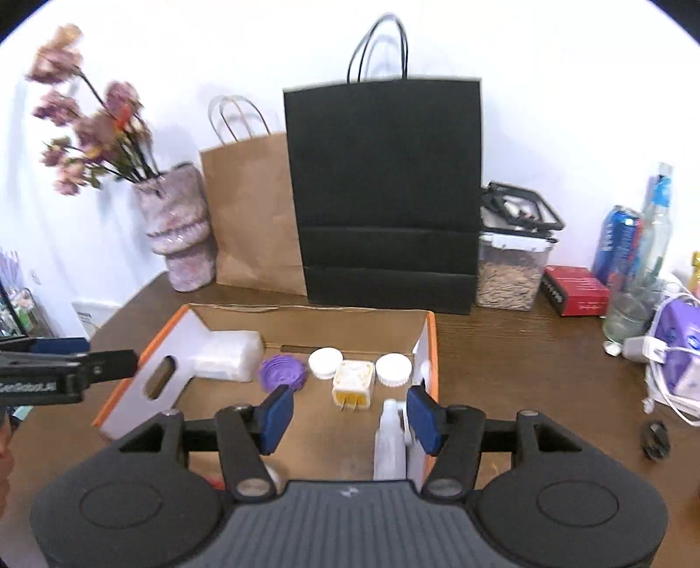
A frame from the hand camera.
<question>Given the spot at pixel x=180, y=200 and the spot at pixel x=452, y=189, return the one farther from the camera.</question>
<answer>the spot at pixel x=180, y=200</answer>
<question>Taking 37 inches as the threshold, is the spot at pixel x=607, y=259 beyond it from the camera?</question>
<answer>no</answer>
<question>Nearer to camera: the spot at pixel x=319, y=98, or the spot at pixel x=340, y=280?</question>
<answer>the spot at pixel x=319, y=98</answer>
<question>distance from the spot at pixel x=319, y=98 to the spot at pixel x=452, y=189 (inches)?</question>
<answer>8.2 inches</answer>
